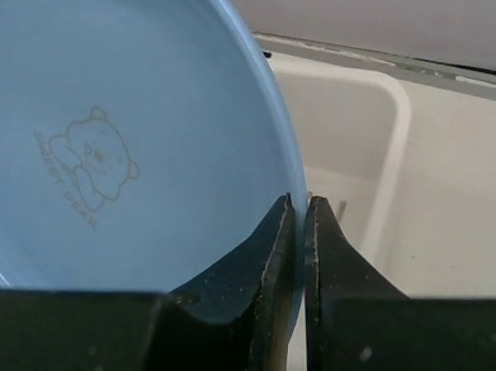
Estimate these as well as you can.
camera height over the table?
Roughly 45.5 centimetres
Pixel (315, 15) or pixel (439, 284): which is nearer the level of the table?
Pixel (439, 284)
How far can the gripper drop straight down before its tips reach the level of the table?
Roughly 32.6 centimetres
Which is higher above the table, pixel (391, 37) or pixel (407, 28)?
Pixel (407, 28)
